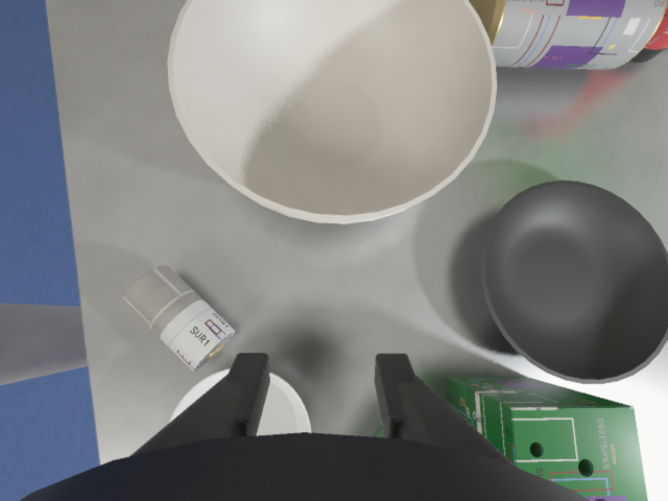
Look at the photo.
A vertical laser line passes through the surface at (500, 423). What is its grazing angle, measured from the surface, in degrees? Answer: roughly 0 degrees
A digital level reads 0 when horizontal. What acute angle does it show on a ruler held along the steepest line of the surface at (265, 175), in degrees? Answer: roughly 44 degrees
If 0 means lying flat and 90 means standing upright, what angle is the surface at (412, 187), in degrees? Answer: roughly 58 degrees
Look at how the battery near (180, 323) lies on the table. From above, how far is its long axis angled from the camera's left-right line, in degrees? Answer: roughly 42 degrees
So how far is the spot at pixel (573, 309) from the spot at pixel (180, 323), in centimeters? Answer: roughly 26.7 cm
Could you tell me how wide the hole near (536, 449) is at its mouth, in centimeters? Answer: roughly 0.6 cm
